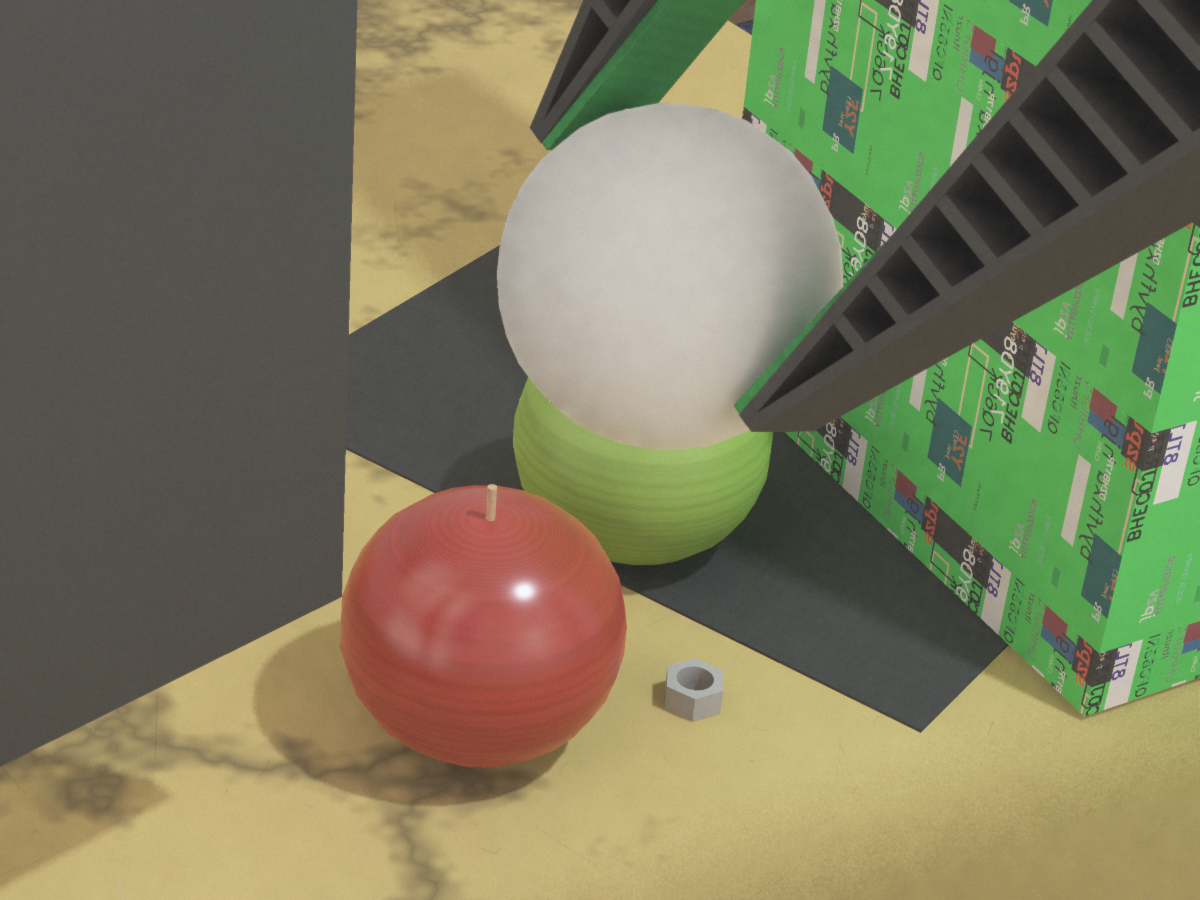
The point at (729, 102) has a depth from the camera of 106.1 centimeters.
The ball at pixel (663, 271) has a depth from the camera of 38.0 centimeters.
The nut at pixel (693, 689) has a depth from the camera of 74.2 centimeters.
